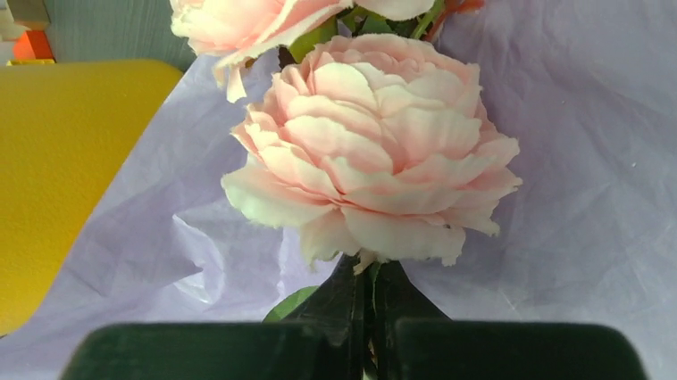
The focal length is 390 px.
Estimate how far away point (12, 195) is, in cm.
14.1
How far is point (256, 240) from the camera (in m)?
0.199
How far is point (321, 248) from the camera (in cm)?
9.1
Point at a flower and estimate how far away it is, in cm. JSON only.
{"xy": [380, 153], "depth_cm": 8.8}
